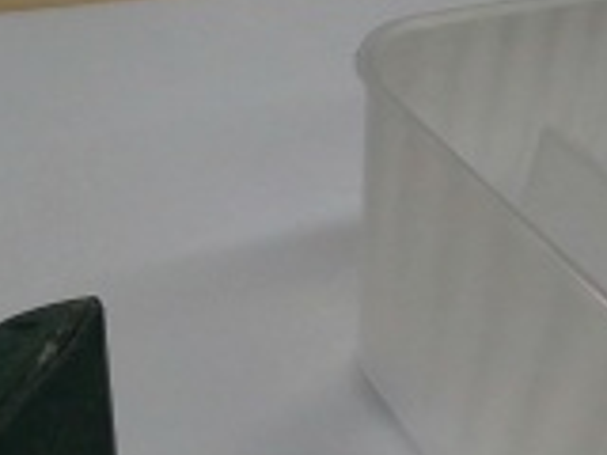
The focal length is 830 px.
From this vantage point, how far off is the spot at pixel (362,339)? Use cm.
22.0
Find the depth of the spot at pixel (218,9). Use cm.
39.8
does the spot at pixel (521,47) sit closer to the lens than the spot at pixel (221,134) does
Yes
Say the depth of the spot at pixel (472,418). Use cm.
17.5
If you measured straight from the spot at pixel (472,418) to the spot at pixel (195,142) with a ruler, what would you get? Use cm.
17.0
Tell me how far into the scene the spot at pixel (195,142) sits, measured from the camera. Use cm.
30.9
How far is the spot at pixel (256,297) from where the picture was taken? Use cm.
24.6
